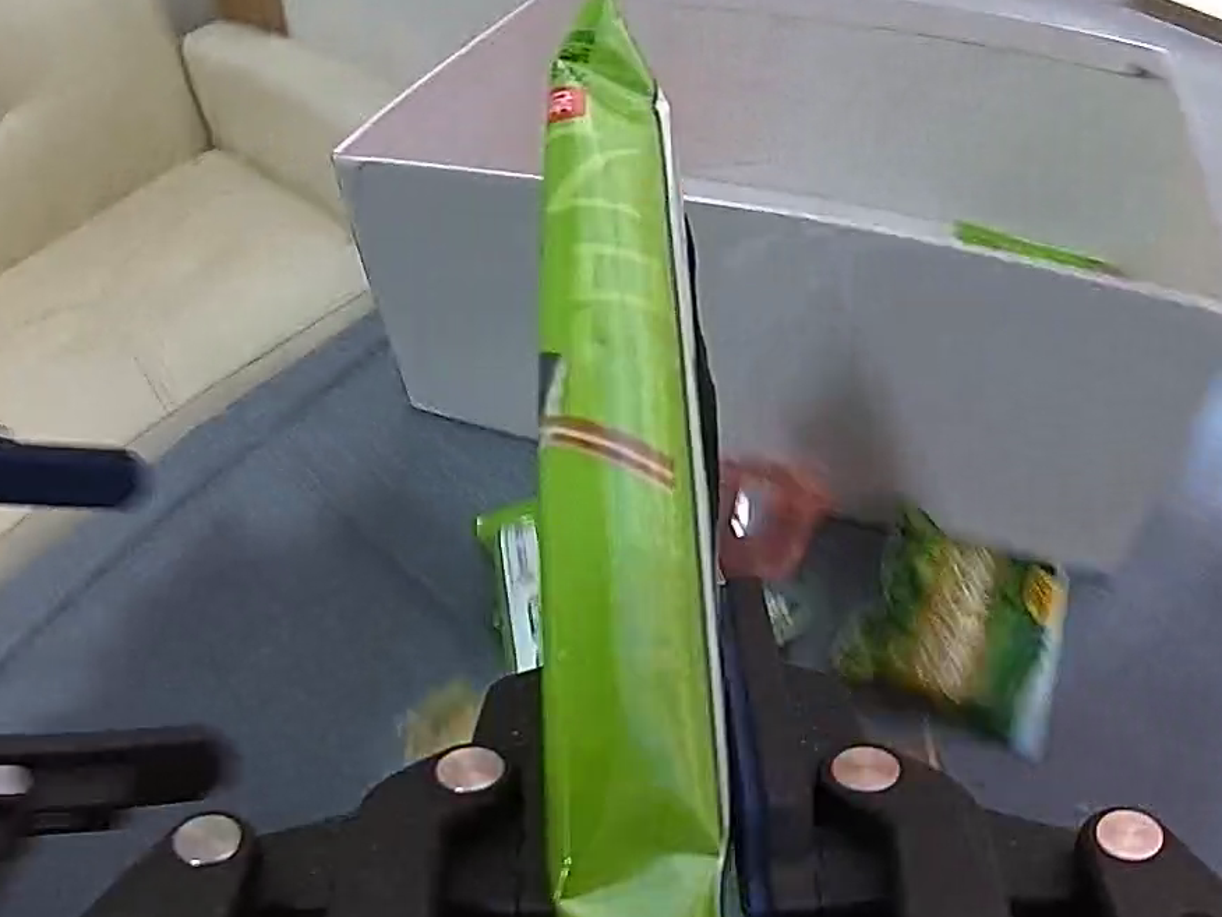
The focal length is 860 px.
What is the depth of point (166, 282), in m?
0.870
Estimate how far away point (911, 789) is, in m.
0.074
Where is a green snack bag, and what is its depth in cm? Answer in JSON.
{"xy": [629, 638], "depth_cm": 7.2}
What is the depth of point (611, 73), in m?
0.111
